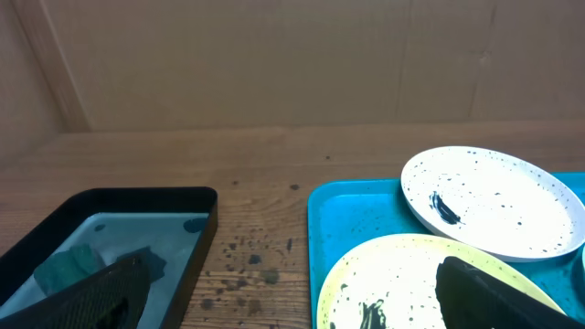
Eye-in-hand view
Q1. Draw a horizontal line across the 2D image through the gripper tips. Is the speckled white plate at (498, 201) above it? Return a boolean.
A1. True.

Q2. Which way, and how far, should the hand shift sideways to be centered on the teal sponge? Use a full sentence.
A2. The sideways correction needed to align the end effector with the teal sponge is 22 cm left.

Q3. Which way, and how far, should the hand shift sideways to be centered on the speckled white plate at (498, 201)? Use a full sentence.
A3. The sideways correction needed to align the end effector with the speckled white plate at (498, 201) is 25 cm right.

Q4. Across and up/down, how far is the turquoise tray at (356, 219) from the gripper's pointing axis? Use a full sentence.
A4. The sideways and vertical offset from the gripper's axis to the turquoise tray at (356, 219) is 8 cm right and 14 cm down.

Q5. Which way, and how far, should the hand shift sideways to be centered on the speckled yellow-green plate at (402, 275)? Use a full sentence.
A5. The sideways correction needed to align the end effector with the speckled yellow-green plate at (402, 275) is 10 cm right.

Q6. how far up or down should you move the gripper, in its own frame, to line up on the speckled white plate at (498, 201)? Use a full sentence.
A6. The up/down move of the end effector in its own frame that lines it up with the speckled white plate at (498, 201) is 12 cm down.

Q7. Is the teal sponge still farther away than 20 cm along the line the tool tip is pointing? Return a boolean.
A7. False

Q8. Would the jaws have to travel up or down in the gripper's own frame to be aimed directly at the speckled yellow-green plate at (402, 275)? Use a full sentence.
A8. For pointing at the speckled yellow-green plate at (402, 275), the required vertical shift in the gripper's own frame is down.

